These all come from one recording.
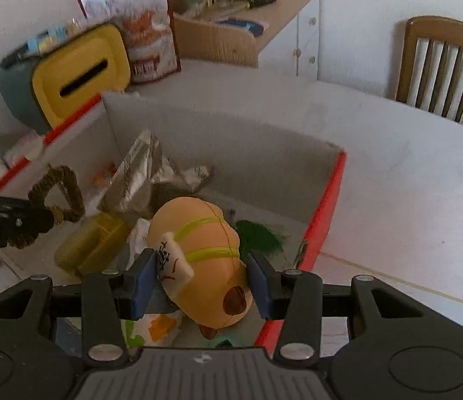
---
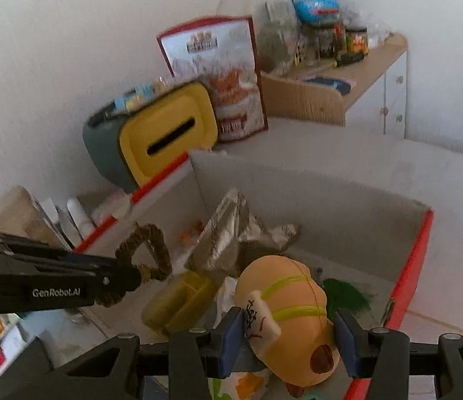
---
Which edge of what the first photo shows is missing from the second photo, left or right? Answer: Right
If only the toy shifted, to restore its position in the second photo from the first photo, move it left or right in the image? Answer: Right
